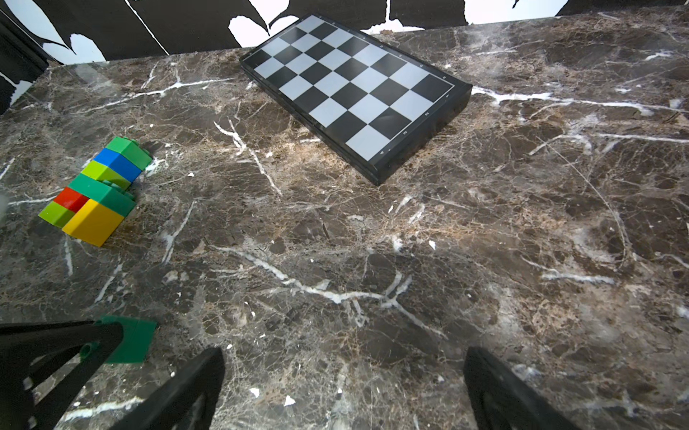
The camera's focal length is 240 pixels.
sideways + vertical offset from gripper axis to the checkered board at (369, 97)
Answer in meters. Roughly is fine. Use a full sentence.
To line the gripper up with the checkered board at (369, 97) in its own frame, it should move 0.03 meters to the right and 0.08 meters up.

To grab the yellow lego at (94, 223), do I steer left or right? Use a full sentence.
To grasp the yellow lego at (94, 223), the jaws have to slide left.

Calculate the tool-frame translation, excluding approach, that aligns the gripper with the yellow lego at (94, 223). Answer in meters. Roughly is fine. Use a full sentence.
Aligning the claw with the yellow lego at (94, 223) in the gripper's frame takes 0.27 meters to the left and 0.03 meters down.

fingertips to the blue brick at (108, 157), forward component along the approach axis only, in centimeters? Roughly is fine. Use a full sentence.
The forward offset of the blue brick at (108, 157) from the gripper's fingertips along the gripper's pointing direction is 23 centimeters.

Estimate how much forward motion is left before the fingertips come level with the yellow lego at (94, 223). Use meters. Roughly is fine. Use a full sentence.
The remaining forward travel before the fingers are even with the yellow lego at (94, 223) is 0.17 meters.

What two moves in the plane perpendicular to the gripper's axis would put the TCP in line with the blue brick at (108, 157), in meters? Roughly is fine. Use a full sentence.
To line the gripper up with the blue brick at (108, 157) in its own frame, it should move 0.28 meters to the left and 0.02 meters up.

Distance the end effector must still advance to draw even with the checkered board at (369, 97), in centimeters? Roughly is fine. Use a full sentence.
The forward offset of the checkered board at (369, 97) from the gripper's fingertips along the gripper's pointing direction is 24 centimeters.

